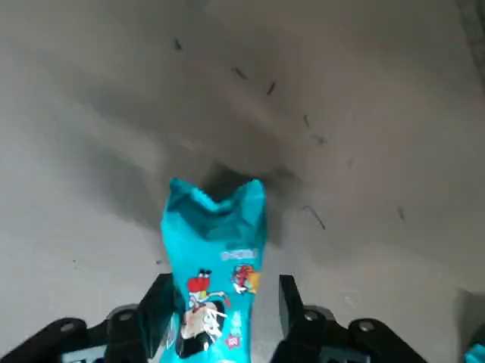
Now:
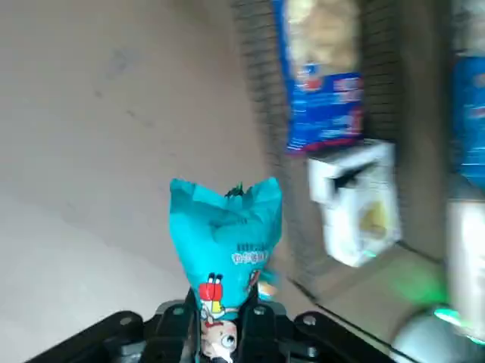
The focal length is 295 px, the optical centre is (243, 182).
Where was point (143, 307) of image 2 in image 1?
out of view
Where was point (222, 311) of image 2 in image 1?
moved
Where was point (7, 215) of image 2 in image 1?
[60, 289]
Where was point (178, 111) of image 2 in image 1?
[322, 52]
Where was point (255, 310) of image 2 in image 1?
on the gripper
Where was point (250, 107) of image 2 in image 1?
[456, 19]
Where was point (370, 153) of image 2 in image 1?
out of view
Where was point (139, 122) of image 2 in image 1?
[256, 86]
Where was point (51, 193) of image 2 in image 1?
[123, 242]
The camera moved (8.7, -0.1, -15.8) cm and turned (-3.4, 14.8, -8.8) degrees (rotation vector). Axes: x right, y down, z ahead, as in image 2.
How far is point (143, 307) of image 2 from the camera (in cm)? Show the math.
In image 1: out of view, so can't triangulate
Depth by eye ≈ 36.7 cm
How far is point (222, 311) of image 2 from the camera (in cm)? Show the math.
In image 1: it moved, so can't triangulate
Depth by eye ≈ 11.1 cm
